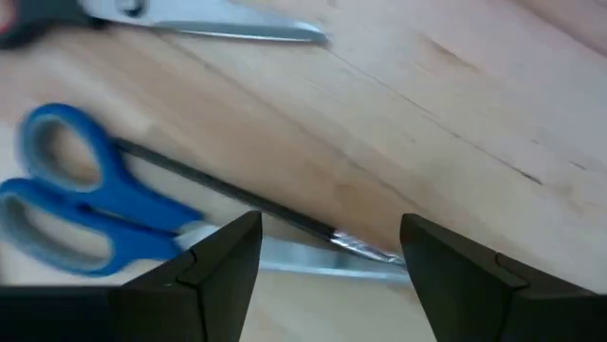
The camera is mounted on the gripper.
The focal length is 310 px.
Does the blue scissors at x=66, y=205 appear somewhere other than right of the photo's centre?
Yes

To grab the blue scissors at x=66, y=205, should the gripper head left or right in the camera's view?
Left

